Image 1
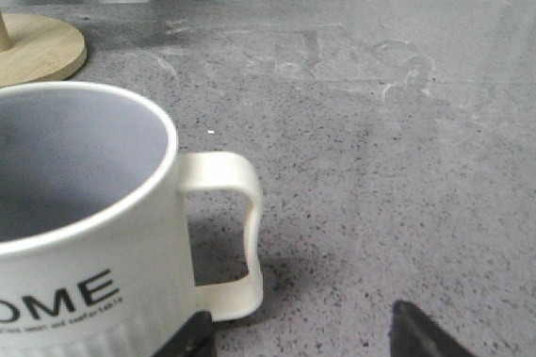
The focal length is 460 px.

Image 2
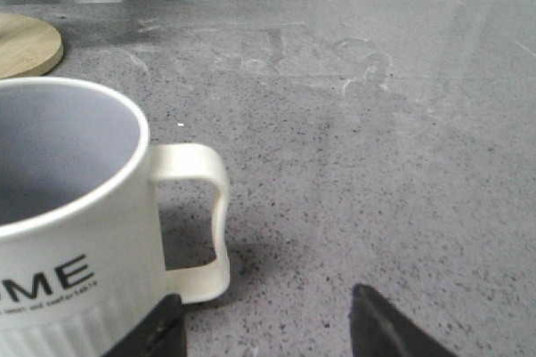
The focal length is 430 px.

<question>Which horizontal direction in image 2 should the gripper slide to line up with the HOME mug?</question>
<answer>left</answer>
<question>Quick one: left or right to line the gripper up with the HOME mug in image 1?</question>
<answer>left</answer>
